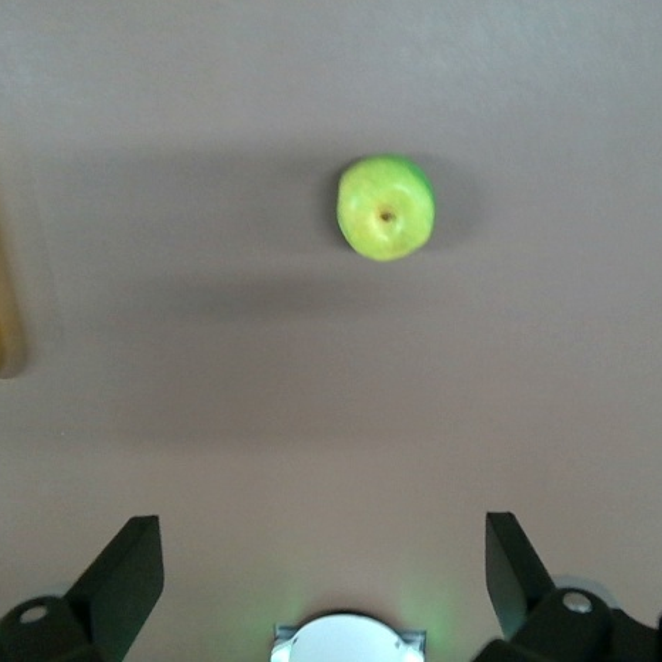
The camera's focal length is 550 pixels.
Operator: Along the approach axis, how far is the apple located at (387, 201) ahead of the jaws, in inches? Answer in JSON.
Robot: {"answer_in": 9.8}
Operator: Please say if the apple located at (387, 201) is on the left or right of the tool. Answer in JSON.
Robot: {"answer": "right"}
